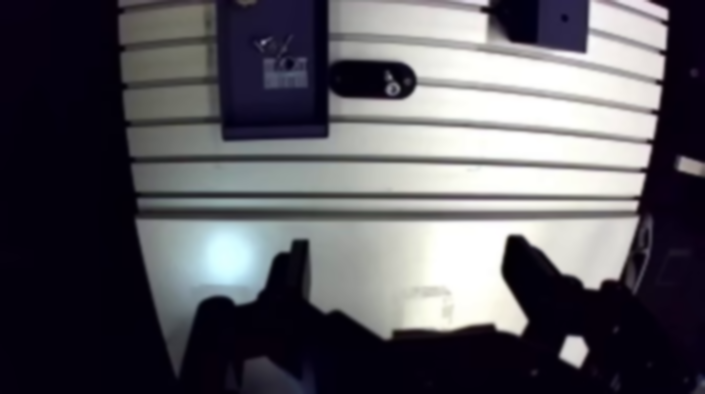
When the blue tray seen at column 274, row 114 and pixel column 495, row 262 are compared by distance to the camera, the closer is the blue tray seen at column 274, row 114.
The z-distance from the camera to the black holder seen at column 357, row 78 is 45.5 cm.
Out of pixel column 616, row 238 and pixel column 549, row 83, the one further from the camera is pixel column 616, row 238.
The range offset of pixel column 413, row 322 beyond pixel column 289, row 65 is 15.5 cm.
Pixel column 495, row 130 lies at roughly 49.7 cm from the camera.
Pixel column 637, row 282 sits 57.0 cm from the camera.
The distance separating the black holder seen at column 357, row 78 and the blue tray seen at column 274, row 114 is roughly 10.8 cm.
